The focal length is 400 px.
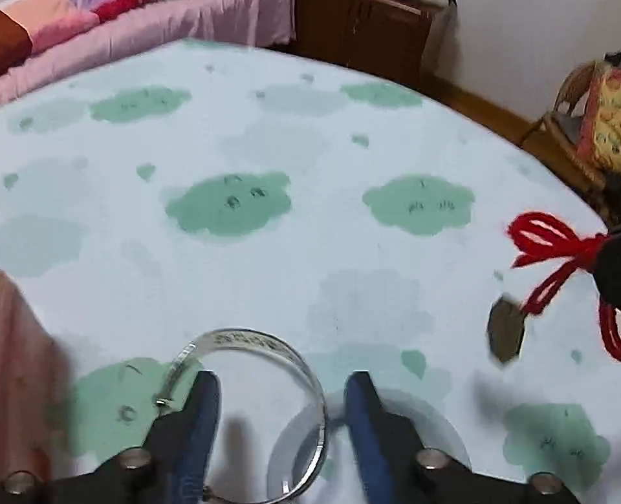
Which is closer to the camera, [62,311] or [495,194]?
[62,311]

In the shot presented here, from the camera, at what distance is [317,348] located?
0.159 meters

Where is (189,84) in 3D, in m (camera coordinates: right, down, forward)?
(-0.088, -0.126, 0.269)

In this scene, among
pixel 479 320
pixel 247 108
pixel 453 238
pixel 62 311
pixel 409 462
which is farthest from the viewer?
pixel 247 108

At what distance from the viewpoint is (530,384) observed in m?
0.158

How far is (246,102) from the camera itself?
26.2 cm

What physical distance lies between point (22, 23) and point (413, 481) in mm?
1004

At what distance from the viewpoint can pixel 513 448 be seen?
0.138m

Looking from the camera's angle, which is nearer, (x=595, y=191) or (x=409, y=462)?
(x=409, y=462)

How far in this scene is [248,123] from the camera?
24.7 centimetres

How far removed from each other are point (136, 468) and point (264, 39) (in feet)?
4.747

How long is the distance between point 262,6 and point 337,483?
4.619 ft

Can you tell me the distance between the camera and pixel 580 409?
0.493 feet

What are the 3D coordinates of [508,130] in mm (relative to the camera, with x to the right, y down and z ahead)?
(911, -568, 1612)

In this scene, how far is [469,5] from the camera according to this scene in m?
1.352

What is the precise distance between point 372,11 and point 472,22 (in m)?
0.515

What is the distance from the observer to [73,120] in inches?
9.07

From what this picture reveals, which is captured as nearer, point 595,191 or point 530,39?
point 595,191

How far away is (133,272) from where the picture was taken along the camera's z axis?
0.168m

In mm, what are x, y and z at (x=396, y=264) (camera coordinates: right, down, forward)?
(42, 6, 192)

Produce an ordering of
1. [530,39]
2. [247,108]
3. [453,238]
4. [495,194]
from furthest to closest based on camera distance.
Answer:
[530,39] > [247,108] > [495,194] > [453,238]

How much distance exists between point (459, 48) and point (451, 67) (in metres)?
0.104

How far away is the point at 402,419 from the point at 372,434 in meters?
0.011
